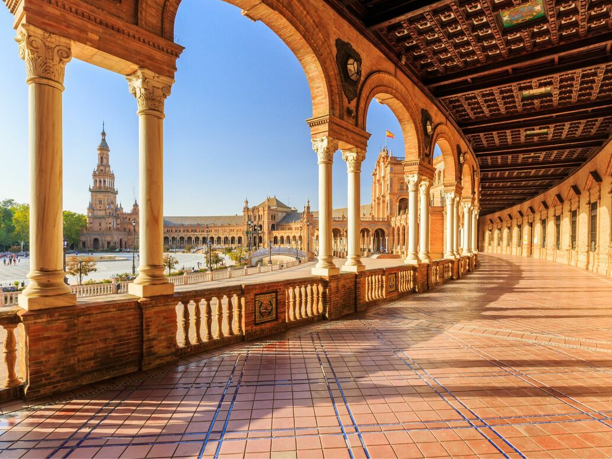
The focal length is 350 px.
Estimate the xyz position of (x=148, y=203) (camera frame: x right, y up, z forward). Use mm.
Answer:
(-2208, 360, 4948)

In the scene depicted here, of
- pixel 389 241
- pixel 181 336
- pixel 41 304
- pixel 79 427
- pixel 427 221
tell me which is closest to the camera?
pixel 79 427

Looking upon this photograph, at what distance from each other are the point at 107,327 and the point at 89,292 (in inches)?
722

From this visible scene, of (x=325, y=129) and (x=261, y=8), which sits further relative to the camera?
(x=325, y=129)

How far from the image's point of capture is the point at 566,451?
9.28 ft

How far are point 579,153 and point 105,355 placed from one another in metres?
24.6

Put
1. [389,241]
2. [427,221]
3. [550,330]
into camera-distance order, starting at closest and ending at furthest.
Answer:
[550,330], [427,221], [389,241]

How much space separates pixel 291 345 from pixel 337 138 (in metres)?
4.79

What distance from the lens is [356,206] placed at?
9.04 m

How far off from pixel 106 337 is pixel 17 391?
0.93 metres

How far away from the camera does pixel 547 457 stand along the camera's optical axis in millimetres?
2756

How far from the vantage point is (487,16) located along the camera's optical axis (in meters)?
8.12

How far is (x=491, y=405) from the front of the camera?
3.64 metres

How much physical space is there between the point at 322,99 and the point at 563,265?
23585mm

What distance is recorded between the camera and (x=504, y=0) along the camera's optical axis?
7.61 meters

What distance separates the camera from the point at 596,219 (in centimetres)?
1867

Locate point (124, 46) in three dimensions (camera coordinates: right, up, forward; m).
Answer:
(-2.35, 2.36, 4.57)

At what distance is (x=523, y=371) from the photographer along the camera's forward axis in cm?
457

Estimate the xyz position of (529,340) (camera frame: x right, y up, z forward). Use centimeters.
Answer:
(379, -188, 597)

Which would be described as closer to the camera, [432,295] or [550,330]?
[550,330]

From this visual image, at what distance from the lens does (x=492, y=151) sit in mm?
19439

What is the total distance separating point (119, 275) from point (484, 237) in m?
51.7
